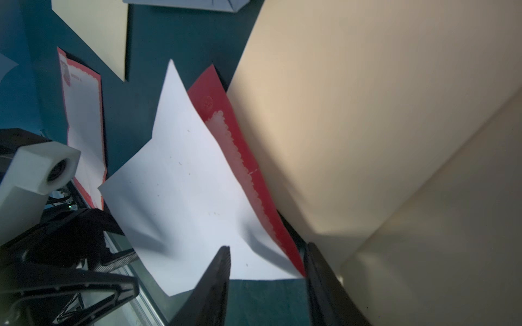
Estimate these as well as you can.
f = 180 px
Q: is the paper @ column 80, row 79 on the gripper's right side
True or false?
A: false
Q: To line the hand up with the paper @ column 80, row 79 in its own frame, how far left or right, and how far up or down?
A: left 0.247 metres / up 0.061 metres
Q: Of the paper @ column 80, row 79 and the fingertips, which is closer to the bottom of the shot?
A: the fingertips
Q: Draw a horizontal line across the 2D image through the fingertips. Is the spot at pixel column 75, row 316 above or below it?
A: below
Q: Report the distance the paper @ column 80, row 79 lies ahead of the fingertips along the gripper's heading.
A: 0.199 metres
